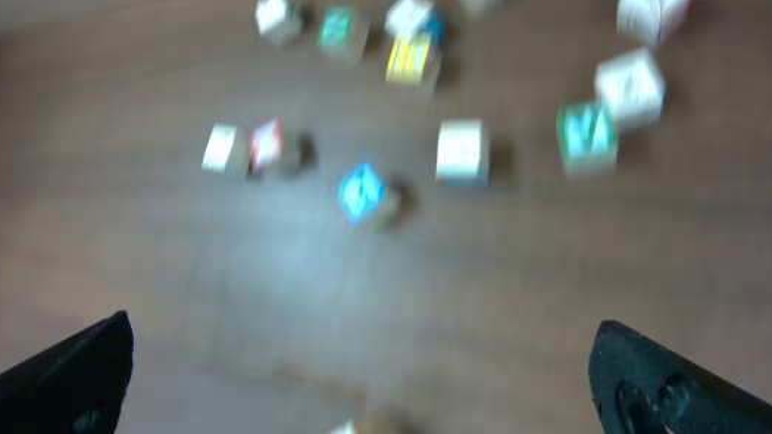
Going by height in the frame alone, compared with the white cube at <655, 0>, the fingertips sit lower.
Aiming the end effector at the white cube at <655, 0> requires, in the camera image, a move up.
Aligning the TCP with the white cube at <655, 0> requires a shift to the right.
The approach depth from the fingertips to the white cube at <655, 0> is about 0.24m.
